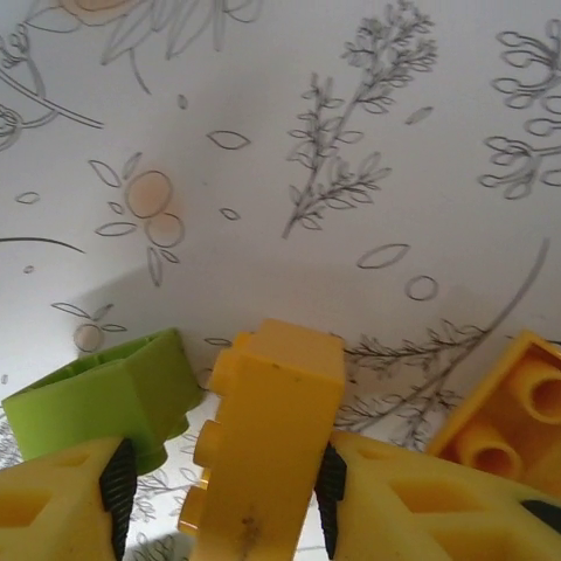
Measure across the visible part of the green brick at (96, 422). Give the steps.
Physical size ≈ 4.4 cm
Edges: (20, 452), (198, 382)
Apparent size = √((198 − 20)² + (452 − 382)²) = 191 px
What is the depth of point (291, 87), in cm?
10.4
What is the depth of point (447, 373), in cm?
10.4
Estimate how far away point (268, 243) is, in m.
0.11
